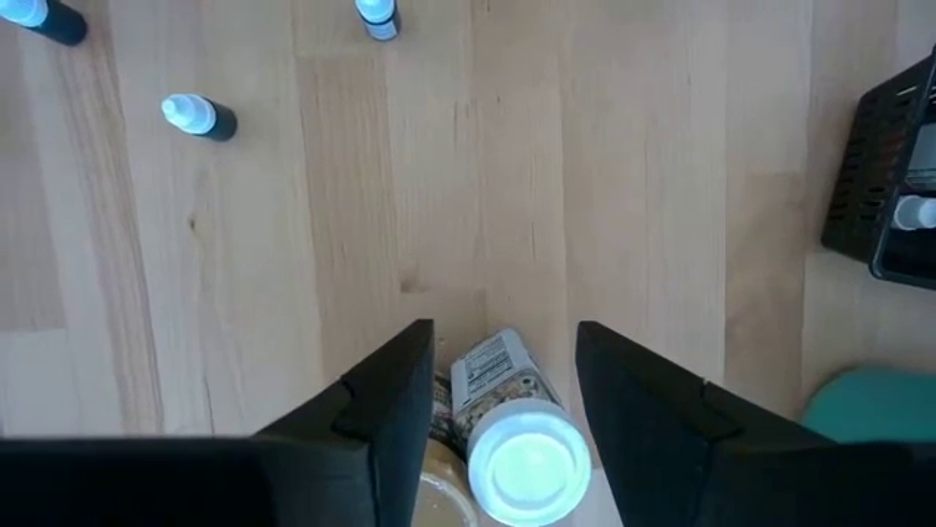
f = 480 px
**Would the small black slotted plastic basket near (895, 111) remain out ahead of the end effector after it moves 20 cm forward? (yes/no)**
no

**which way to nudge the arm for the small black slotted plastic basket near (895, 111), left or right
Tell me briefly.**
The small black slotted plastic basket near (895, 111)? right.

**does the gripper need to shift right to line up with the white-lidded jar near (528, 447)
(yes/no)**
yes

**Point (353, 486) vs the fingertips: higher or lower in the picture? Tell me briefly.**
Point (353, 486) is lower in the picture.

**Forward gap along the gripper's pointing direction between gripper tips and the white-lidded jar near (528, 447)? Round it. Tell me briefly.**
Something like 4 cm.

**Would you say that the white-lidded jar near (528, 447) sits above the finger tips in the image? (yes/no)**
No.

